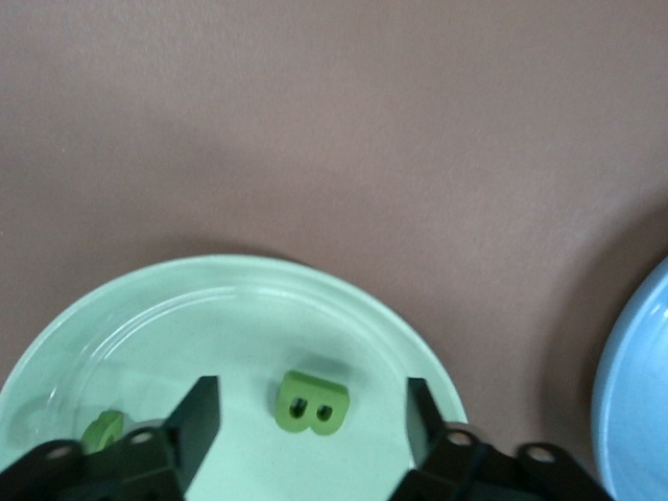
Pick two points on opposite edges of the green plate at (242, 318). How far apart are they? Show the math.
True span ≈ 16.9 cm
Edge pixels: (8, 378), (449, 378)
Apparent span = 449 − 8 = 441 px
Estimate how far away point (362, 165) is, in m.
0.173
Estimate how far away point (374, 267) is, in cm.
18.0
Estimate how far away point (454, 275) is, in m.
0.182
